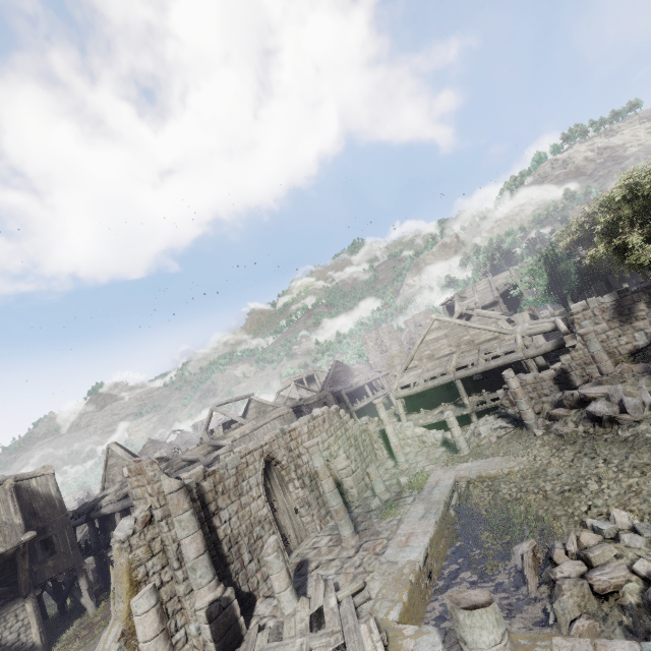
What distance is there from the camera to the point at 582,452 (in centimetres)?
1138

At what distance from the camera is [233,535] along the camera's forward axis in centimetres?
1139

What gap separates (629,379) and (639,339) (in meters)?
3.76

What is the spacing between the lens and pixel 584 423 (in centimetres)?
1252

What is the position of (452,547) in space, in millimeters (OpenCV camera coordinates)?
(3951, 6935, 10156)

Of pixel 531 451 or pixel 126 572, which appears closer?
pixel 126 572

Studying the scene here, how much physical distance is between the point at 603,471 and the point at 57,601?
29.7 metres

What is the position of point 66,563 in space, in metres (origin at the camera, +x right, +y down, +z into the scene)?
(-14.08, 12.92, 17.70)

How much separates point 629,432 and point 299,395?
56983 millimetres

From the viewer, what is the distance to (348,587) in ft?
29.6

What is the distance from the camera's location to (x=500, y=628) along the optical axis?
10.5ft

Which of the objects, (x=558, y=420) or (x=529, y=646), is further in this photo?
(x=558, y=420)

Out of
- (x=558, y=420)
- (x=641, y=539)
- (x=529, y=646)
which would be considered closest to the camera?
(x=529, y=646)

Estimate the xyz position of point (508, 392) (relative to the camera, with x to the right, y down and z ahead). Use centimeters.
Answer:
(986, 360, 1758)

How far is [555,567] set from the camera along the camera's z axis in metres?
7.73

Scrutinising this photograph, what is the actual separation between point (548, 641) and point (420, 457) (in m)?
13.5

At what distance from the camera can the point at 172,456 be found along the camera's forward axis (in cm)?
2505

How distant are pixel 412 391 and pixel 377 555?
13.1 meters

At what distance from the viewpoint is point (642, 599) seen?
20.2 ft

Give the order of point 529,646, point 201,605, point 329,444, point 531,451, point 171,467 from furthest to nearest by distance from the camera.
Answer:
point 171,467 → point 329,444 → point 531,451 → point 201,605 → point 529,646

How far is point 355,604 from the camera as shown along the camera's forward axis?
328 inches

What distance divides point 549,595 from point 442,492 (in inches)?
219

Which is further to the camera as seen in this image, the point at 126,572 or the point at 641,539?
the point at 126,572
